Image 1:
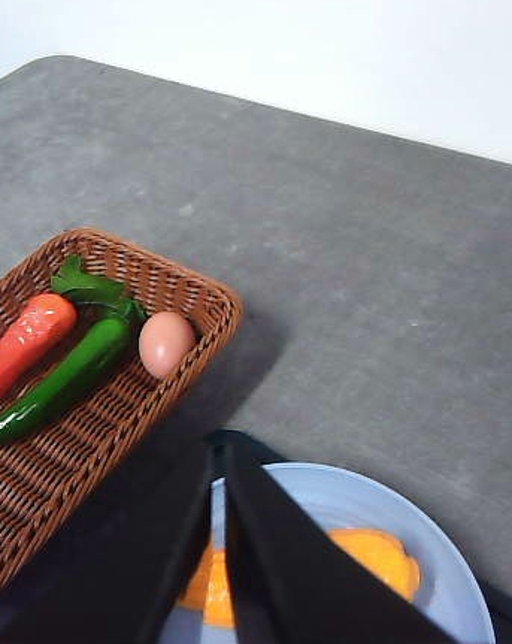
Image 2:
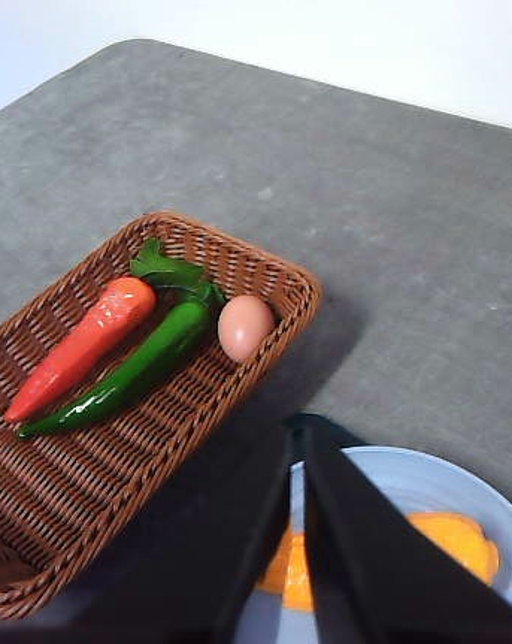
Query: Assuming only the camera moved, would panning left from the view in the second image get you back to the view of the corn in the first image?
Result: no
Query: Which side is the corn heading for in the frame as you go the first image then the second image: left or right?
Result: right
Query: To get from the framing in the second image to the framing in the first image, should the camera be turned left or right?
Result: right
